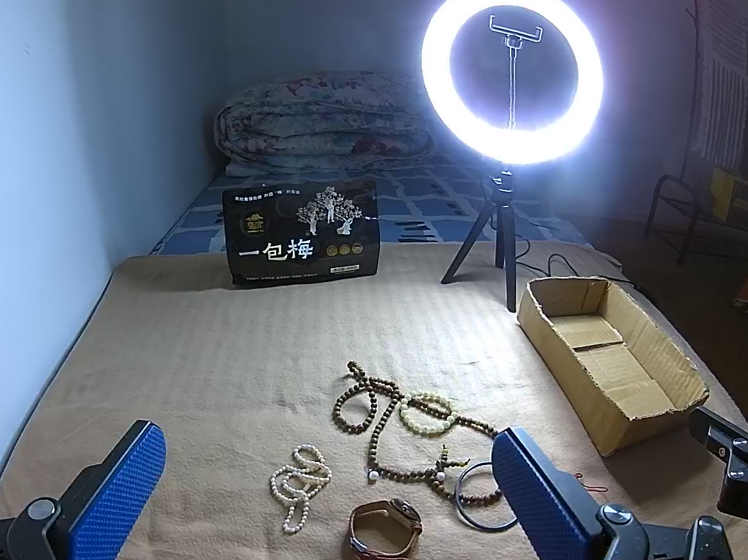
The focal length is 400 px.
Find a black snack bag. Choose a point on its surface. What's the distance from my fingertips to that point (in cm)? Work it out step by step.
Where the fingertips would meet: pixel (322, 418), depth: about 13.1 cm
Black snack bag: pixel (301, 234), depth: about 59.6 cm
Forward = object depth - fingertip depth = 59.6 - 13.1 = 46.5 cm
Right of the fingertips: about -3.3 cm
Down from the fingertips: about -15.8 cm
Straight-line distance = sqrt(forward^2 + right^2 + down^2) = sqrt(46.5^2 + (-3.3)^2 + (-15.8)^2) = 49.2 cm
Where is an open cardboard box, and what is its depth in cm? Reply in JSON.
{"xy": [612, 353], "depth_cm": 44.2}
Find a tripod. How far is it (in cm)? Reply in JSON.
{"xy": [511, 70], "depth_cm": 40.2}
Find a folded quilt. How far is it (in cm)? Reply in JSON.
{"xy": [323, 122], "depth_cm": 115.7}
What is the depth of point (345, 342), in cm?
50.5
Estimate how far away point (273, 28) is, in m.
1.302
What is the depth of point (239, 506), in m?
0.318
